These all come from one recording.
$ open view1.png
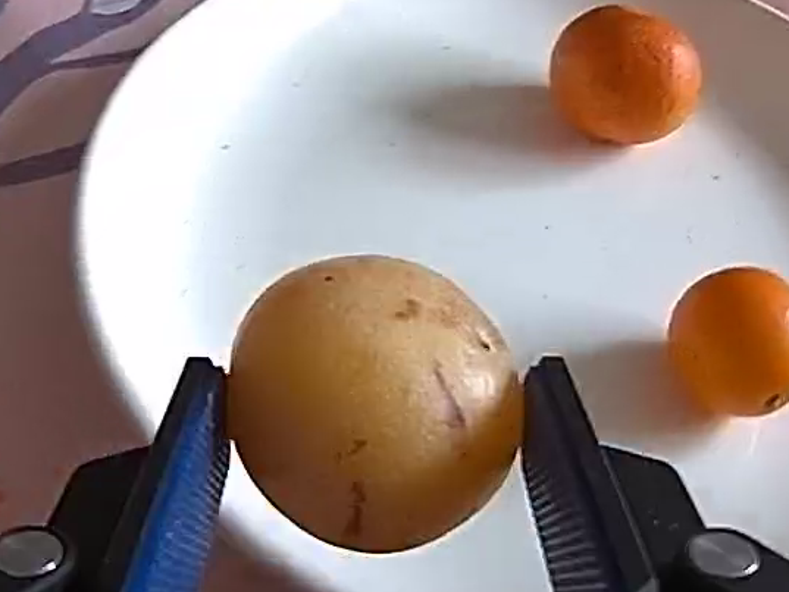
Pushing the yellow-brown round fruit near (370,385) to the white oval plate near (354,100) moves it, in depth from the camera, farther
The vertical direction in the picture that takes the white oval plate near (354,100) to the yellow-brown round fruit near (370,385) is down.
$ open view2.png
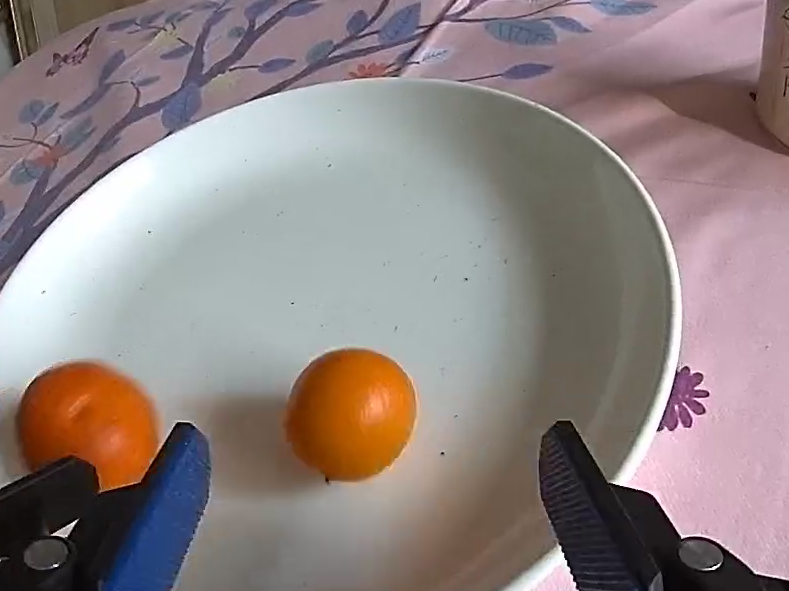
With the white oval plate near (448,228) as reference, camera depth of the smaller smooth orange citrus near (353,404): closer.
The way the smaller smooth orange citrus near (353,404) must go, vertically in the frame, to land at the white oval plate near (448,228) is up.
